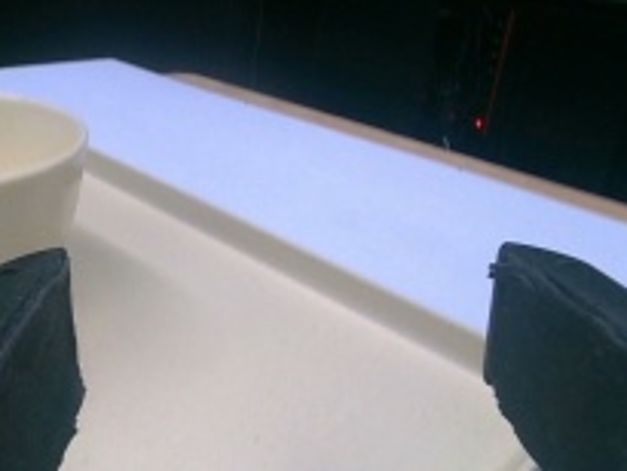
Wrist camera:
Seen from the camera, the spot at x=258, y=429 lies at a depth of 19.4 cm.
From where the picture was taken, the spot at x=255, y=185 is about 38.8 cm away.
The camera's distance to the spot at x=466, y=47 comes out to 194.3 cm.
In this image, the depth of the spot at x=344, y=178 is roughly 41.2 cm.
The distance from the spot at x=497, y=96 to the spot at x=258, y=429 is 192.1 cm.
